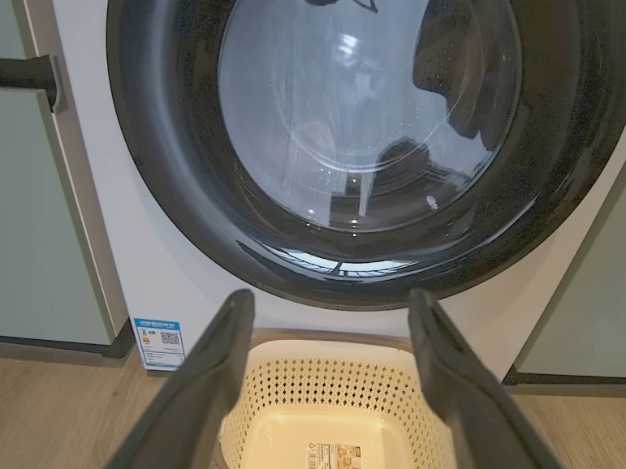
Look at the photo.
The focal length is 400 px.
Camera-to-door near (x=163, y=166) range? The depth is 16.0 inches.
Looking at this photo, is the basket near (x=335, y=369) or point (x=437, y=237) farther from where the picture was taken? The basket near (x=335, y=369) is farther.
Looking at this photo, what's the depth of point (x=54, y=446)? The camera is 22.4 inches from point (x=54, y=446).
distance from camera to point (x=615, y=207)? It's about 17.2 inches away.
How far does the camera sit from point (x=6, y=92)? Point (x=6, y=92) sits about 16.0 inches away.
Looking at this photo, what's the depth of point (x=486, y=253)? Roughly 17.2 inches from the viewpoint.
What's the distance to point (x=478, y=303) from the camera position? Somewhere near 20.8 inches.
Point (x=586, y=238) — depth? Somewhere near 18.3 inches.
